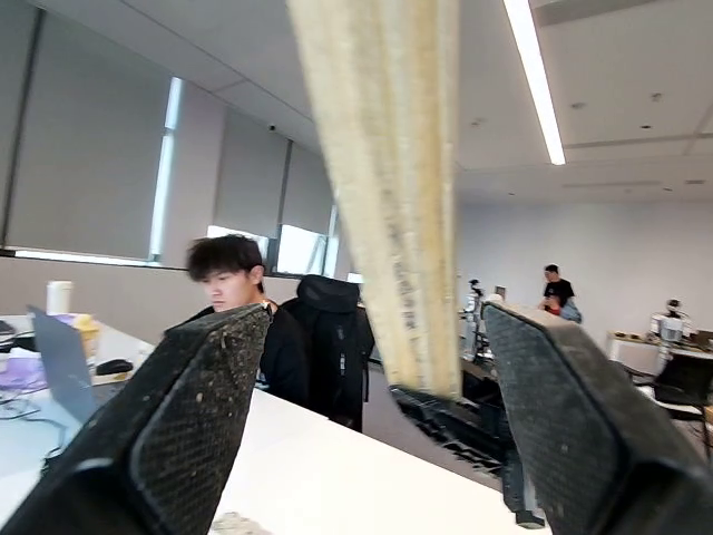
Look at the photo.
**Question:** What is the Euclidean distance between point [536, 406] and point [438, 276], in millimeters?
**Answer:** 68

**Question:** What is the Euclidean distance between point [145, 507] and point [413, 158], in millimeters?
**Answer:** 112

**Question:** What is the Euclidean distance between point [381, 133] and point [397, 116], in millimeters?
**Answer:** 7

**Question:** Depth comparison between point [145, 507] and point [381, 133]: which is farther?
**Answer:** point [381, 133]

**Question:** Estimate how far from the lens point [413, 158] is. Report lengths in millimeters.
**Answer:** 116

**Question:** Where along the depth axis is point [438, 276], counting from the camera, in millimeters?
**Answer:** 131

